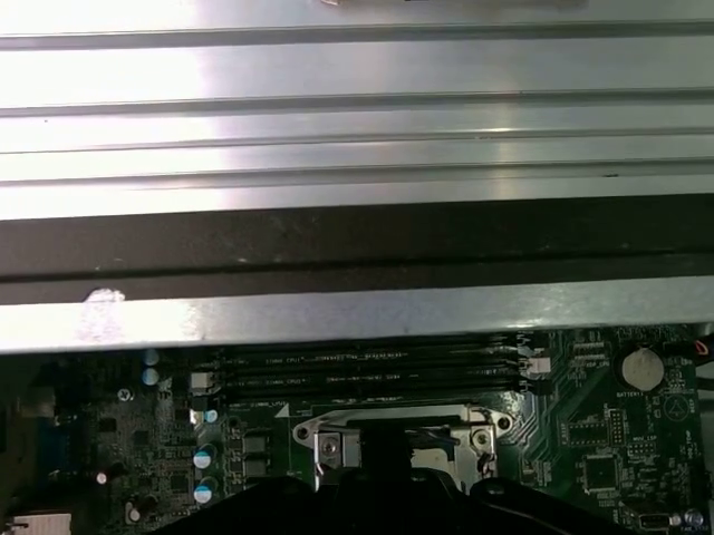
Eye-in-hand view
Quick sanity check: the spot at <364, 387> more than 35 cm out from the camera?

no

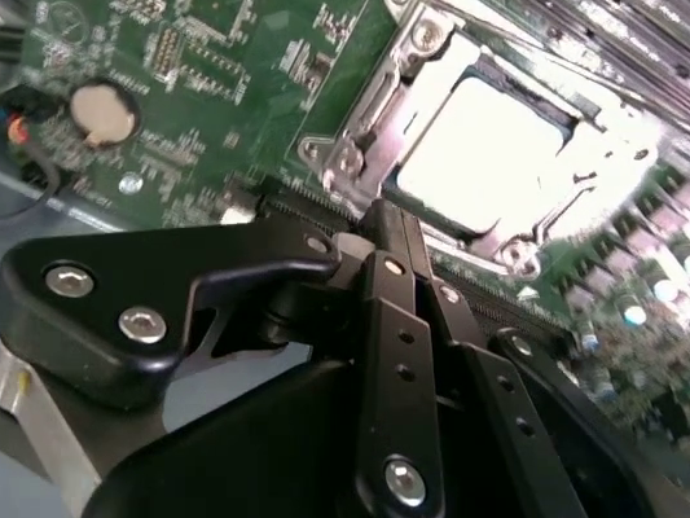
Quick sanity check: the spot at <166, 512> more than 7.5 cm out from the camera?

no

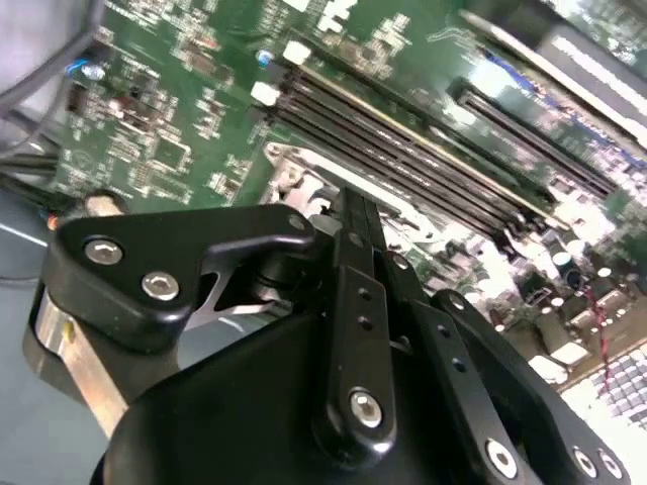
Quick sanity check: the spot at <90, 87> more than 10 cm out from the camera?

yes

